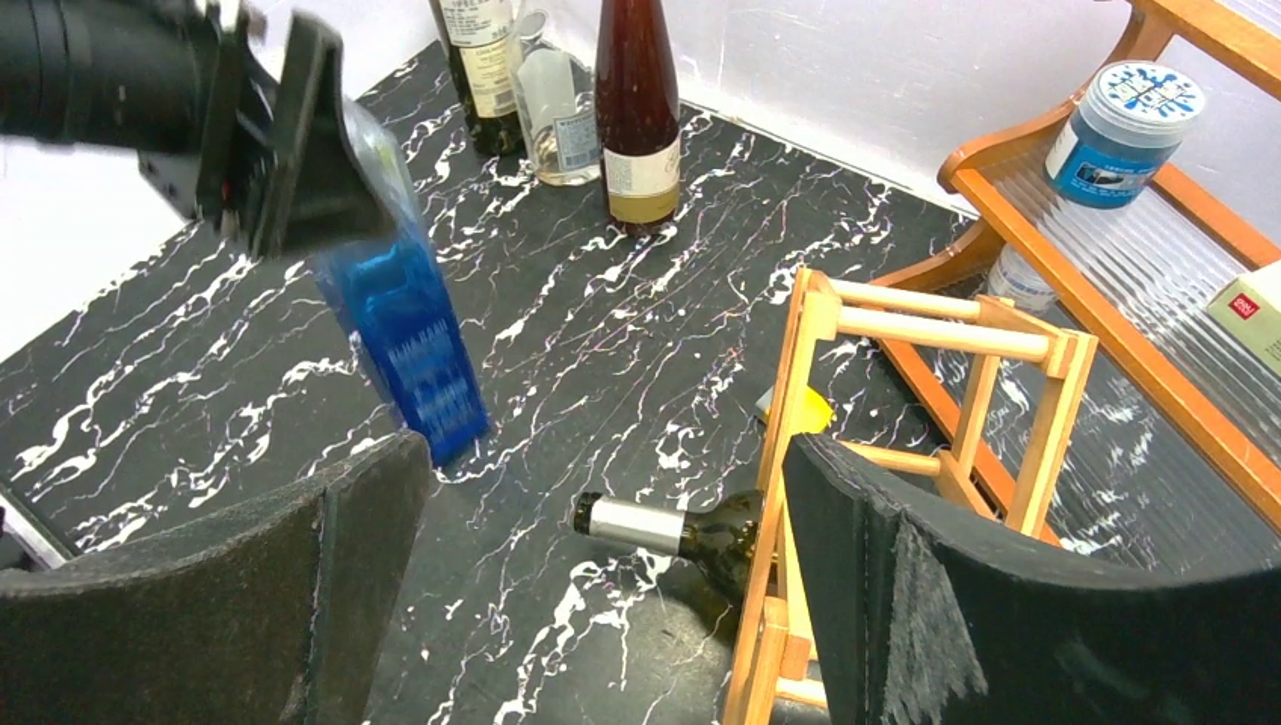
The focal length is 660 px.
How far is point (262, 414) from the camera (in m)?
0.56
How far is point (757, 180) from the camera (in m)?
0.69
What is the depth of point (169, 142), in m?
0.25
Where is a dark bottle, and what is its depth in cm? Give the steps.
Position in the image: (638, 97)
Edges: (597, 118), (679, 116)
Apparent size = sqrt((679 - 597)**2 + (118 - 116)**2) = 82 px
Real size ~ 6.8 cm
Depth = focal length * real size / apparent size = 660 * 6.8 / 82 = 54.7 cm
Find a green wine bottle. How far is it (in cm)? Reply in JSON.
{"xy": [709, 536], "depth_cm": 39.7}
